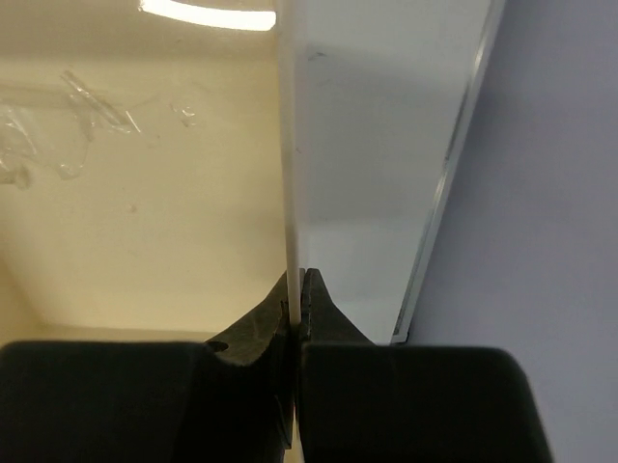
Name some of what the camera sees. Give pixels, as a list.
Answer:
- open light-wood box [288,145]

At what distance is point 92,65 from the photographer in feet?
0.471

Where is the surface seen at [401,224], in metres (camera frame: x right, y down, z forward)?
(0.069, -0.004, 0.309)

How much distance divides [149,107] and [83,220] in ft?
0.203

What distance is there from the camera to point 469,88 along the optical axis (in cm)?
28.2

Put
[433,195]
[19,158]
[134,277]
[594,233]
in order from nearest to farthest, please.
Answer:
[19,158], [134,277], [594,233], [433,195]

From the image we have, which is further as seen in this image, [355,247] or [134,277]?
[355,247]

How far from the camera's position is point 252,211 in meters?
0.170

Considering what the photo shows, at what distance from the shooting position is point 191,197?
16.7 cm

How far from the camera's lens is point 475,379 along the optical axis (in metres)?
0.032

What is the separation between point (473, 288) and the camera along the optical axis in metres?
0.327

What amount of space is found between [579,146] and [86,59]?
272 mm

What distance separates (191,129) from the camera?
0.506 feet

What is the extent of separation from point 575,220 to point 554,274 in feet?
0.130

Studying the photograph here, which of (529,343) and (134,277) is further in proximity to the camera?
(529,343)

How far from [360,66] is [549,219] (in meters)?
0.165

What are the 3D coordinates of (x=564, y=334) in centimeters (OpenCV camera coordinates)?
(16.5, 7.0, 25.0)

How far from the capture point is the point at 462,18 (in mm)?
250
